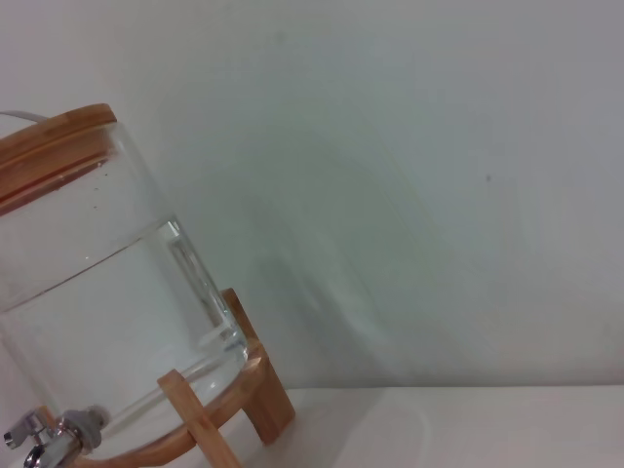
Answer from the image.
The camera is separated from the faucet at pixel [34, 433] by 15 inches.
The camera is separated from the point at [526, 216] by 16 inches.
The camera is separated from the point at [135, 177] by 17 inches.
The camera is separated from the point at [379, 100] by 16 inches.
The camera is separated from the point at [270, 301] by 23 inches.
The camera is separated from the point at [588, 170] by 14 inches.
